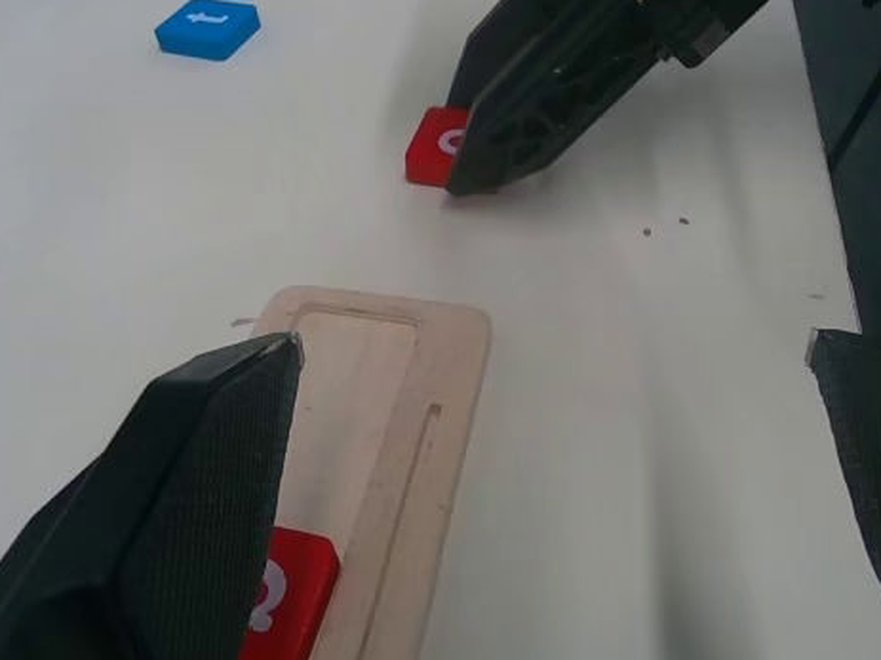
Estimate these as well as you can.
1. Quick one: is the blue block near x=212, y=29 under 7.7 cm wide? Format: JSON
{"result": true}
